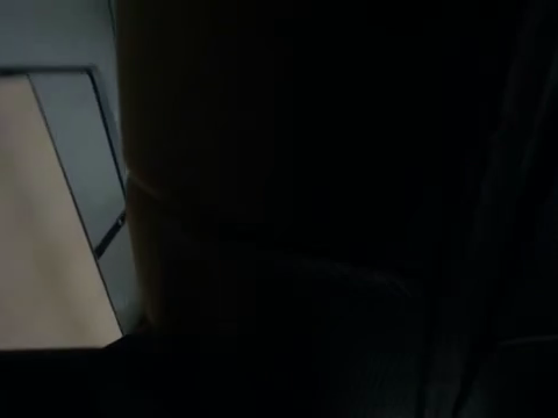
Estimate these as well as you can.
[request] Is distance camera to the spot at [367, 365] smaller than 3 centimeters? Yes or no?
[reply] No.
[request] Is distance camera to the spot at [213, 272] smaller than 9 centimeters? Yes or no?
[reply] Yes.
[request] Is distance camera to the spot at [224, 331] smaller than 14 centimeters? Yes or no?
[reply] Yes.
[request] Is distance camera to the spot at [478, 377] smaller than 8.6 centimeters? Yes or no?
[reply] Yes.
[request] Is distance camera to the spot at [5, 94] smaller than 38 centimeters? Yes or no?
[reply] Yes.
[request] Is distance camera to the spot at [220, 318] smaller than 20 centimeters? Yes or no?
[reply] Yes.
